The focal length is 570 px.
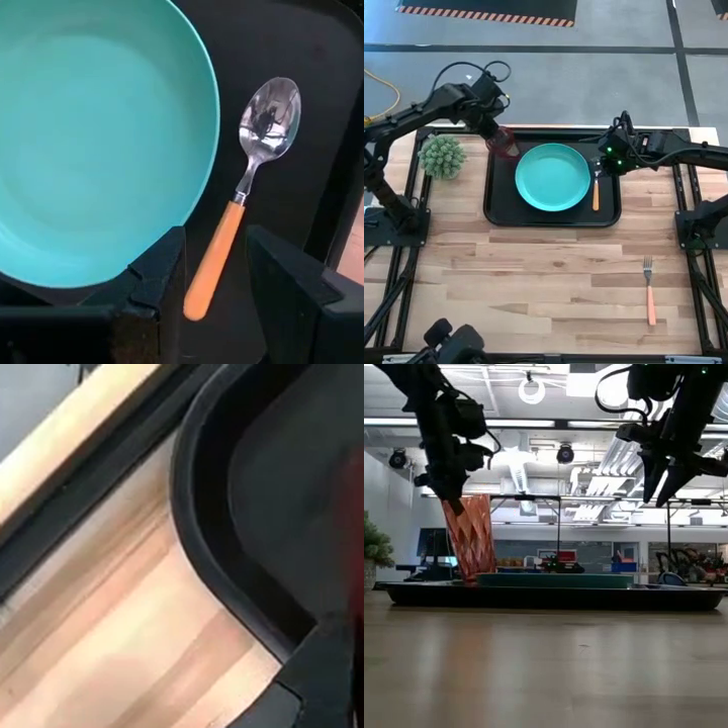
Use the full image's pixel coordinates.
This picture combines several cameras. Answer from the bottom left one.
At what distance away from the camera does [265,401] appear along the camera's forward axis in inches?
9.79

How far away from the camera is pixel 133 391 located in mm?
249

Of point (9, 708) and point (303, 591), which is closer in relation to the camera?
point (303, 591)

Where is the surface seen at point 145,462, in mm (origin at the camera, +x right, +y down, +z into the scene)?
(-15, -37, 257)

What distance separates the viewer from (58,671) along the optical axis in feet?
0.916

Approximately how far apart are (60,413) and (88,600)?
0.084 meters

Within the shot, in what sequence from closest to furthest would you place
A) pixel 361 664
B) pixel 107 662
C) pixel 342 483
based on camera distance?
pixel 361 664, pixel 342 483, pixel 107 662

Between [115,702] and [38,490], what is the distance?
102 mm

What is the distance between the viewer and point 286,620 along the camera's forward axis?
0.244m

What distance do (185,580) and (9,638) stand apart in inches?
3.38

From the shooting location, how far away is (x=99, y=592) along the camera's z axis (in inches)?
10.73

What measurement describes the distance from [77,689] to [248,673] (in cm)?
7.9

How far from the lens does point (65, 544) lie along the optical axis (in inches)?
10.76

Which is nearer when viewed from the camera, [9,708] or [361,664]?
[361,664]

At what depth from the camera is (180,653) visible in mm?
266

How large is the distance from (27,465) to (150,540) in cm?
6.2

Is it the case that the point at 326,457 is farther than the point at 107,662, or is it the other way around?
the point at 107,662

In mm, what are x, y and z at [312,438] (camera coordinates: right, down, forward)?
(59, -49, 249)

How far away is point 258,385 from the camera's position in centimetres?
24.2

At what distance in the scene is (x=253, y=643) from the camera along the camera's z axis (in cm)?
25.8

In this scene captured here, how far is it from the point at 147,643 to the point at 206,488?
0.252 feet

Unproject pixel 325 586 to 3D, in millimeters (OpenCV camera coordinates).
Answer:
(65, 18, 251)

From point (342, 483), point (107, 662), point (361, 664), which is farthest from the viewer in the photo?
point (107, 662)
